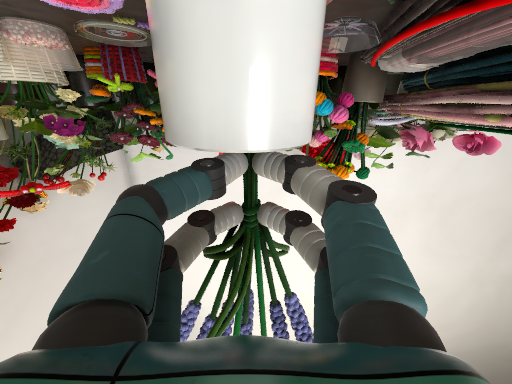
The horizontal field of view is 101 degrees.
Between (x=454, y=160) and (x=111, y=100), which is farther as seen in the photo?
(x=454, y=160)

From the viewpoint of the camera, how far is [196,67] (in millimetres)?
72

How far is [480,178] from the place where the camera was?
0.697m

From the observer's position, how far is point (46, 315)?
1.588ft

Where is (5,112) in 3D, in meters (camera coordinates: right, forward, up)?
(-0.350, 0.296, 0.111)

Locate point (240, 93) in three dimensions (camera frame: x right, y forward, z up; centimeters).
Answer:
(-0.5, 7.4, 3.4)

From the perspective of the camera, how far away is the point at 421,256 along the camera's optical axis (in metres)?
0.824

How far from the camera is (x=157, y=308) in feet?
0.255

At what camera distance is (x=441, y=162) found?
0.684m

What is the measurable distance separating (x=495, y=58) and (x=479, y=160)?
69.8 centimetres

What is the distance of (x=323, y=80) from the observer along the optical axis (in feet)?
1.028

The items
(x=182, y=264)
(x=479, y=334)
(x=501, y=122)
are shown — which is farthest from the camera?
(x=479, y=334)

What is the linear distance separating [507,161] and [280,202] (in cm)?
73.0

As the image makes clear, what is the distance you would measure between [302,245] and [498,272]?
3.973 ft

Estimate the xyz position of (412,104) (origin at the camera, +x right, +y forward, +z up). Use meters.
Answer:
(0.231, 0.313, 0.129)

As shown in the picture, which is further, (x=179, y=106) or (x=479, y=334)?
(x=479, y=334)

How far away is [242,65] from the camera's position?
0.231 ft

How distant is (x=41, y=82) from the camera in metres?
0.314

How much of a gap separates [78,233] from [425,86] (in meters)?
0.798

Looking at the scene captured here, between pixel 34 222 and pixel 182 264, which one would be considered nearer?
pixel 182 264

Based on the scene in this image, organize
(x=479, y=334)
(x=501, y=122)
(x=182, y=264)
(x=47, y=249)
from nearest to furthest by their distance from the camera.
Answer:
(x=182, y=264) → (x=501, y=122) → (x=47, y=249) → (x=479, y=334)

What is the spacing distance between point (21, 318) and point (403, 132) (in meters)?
0.916

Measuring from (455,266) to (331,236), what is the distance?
1.116 m
